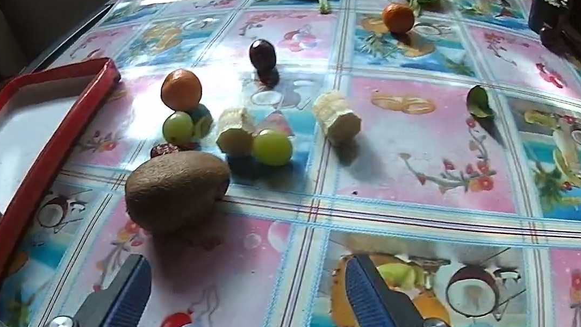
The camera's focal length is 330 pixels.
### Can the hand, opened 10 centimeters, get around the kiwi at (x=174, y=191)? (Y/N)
Y.

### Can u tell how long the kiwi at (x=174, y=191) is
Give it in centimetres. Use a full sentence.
The actual length of the kiwi at (x=174, y=191) is close to 6.0 centimeters.

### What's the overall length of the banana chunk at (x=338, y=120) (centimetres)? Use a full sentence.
Based on the photo, the length of the banana chunk at (x=338, y=120) is estimated at 3.6 centimeters.

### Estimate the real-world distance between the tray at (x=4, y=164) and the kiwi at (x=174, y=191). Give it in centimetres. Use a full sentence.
Between the tray at (x=4, y=164) and the kiwi at (x=174, y=191), the distance is 25.0 centimeters.

